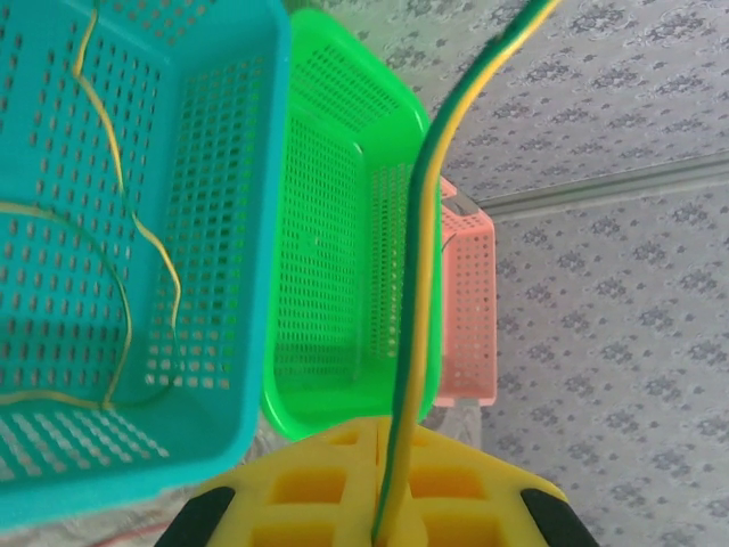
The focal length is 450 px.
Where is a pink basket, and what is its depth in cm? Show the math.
Pixel: (469, 245)
Opposite edges: (465, 398), (471, 200)
Span in pixels = sqrt((471 - 465)**2 + (398 - 200)**2) = 198 px
Real span ~ 30.0 cm
Distance from the camera = focal length * real span / span in pixels = 450 * 30.0 / 198 = 68.2 cm
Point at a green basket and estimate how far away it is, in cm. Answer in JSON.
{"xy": [355, 122], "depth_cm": 54.4}
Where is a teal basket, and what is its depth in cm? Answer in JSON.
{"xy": [188, 74], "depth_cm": 37.0}
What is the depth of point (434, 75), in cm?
54.8
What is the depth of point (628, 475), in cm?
73.8
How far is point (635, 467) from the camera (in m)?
0.735
